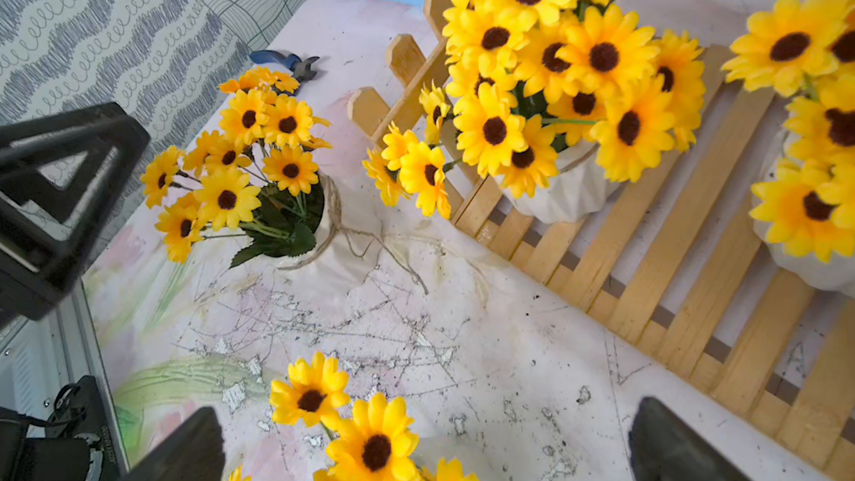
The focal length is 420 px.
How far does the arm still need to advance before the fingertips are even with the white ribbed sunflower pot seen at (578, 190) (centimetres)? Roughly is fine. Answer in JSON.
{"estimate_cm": 18}

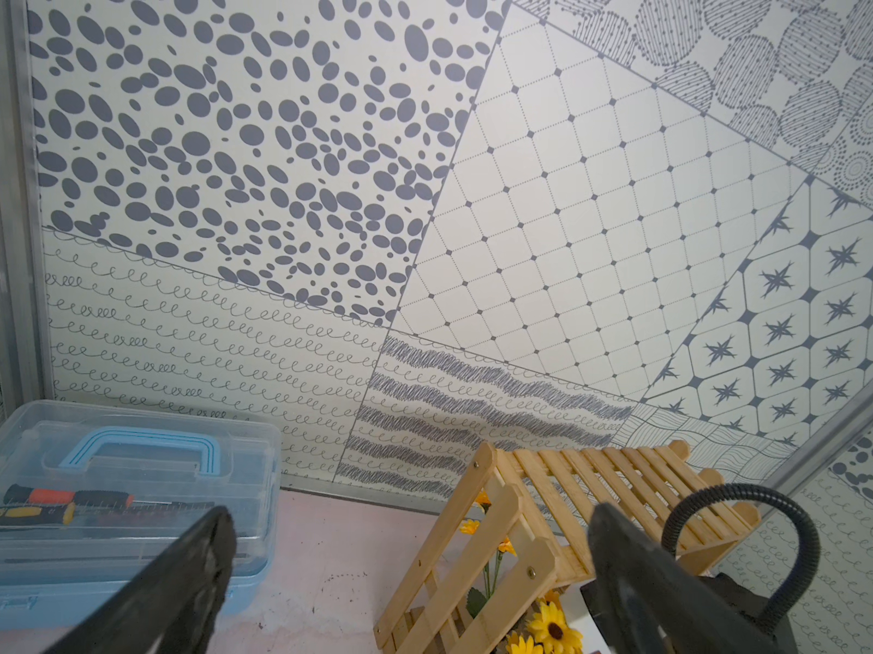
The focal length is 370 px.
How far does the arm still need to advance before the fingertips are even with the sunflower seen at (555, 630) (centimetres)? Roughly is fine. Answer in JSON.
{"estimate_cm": 10}

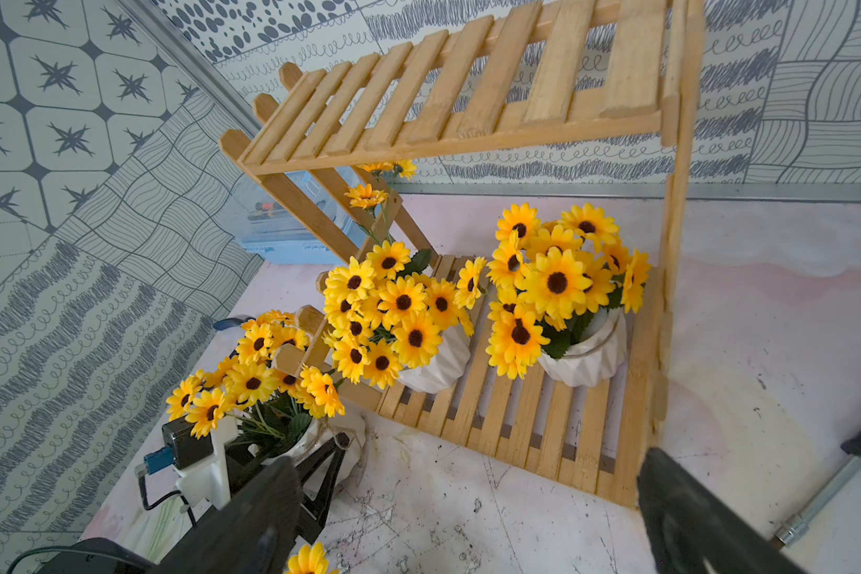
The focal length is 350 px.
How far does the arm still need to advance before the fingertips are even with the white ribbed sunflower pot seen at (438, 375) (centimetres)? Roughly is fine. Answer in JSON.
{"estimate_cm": 22}

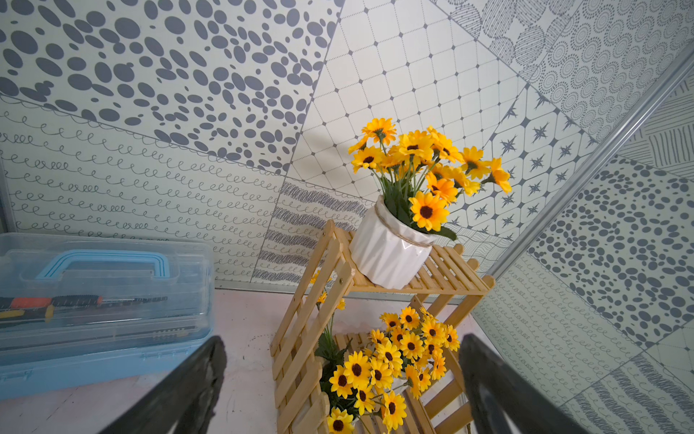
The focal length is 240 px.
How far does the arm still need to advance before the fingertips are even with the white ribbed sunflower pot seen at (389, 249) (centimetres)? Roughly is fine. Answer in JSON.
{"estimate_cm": 16}

